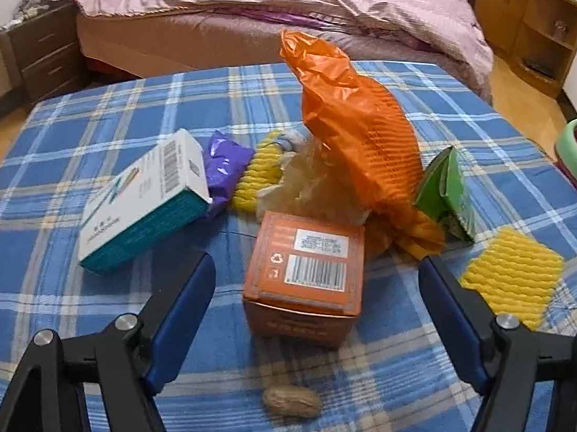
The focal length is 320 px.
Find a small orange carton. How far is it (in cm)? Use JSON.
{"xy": [303, 282], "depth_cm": 11.4}
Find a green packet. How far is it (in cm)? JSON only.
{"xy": [442, 195], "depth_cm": 15.9}
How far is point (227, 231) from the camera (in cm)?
18.8
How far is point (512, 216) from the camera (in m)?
0.214
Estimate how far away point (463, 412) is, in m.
0.111
